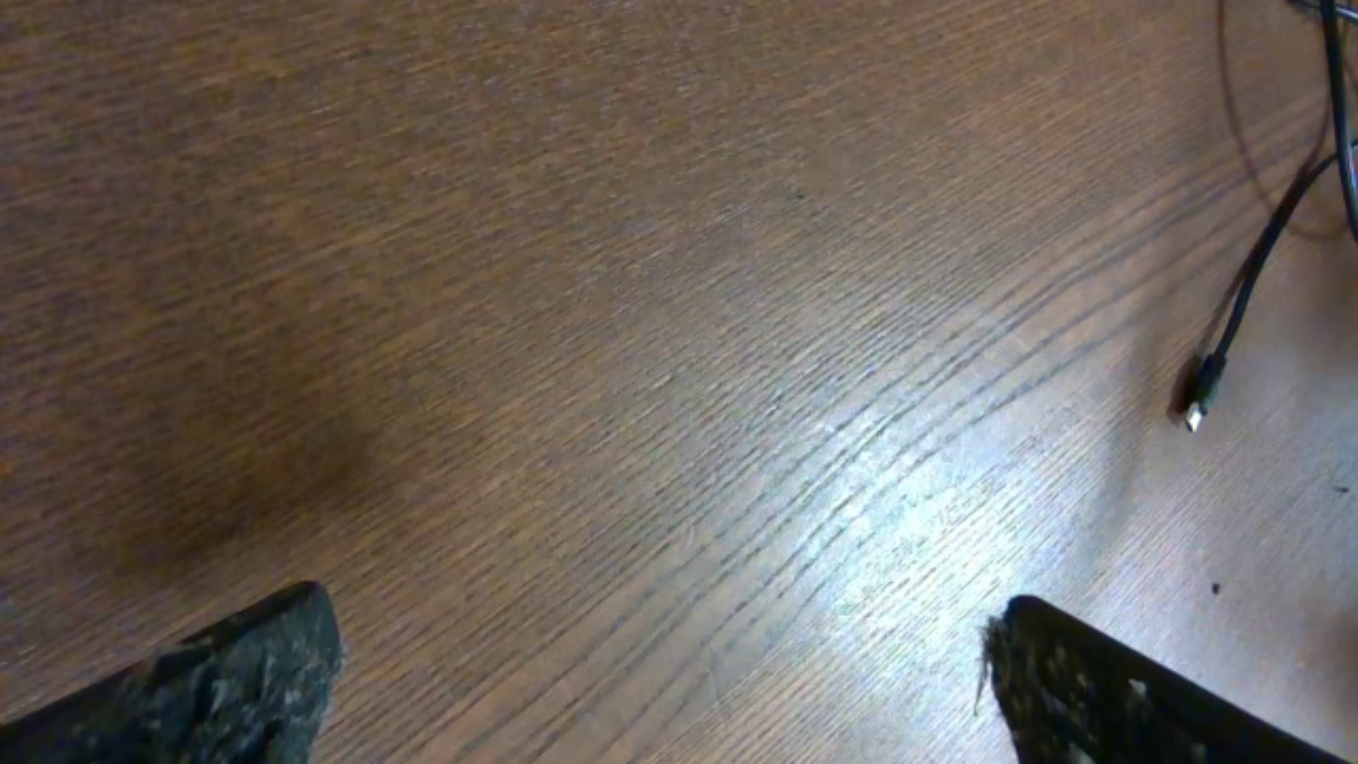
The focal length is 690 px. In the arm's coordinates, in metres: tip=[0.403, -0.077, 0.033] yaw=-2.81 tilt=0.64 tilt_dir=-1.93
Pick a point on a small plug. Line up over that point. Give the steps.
Small plug: at (1214, 363)
Where the gripper would land: (576, 556)
Gap right in the picture: about 0.227 m
Gap up in the picture: about 0.047 m
Picture right, in the arm's axes = (cos(yaw), sin(yaw)) = (cos(-2.81), sin(-2.81)) = (-0.946, -0.326)
Picture up, in the arm's axes = (-sin(yaw), cos(yaw)) = (0.326, -0.946)
Move = gap right * picture right + gap up * picture up = 0.227 * (-0.946, -0.326) + 0.047 * (0.326, -0.946) = (-0.199, -0.118) m
New position = tip + move = (0.403, -0.077) + (-0.199, -0.118) = (0.204, -0.195) m
Distance to move = sqrt((-0.199)^2 + (-0.118)^2) = 0.231 m
Lined up before the move (within 0.02 m)? 0.231 >= 0.02, so no
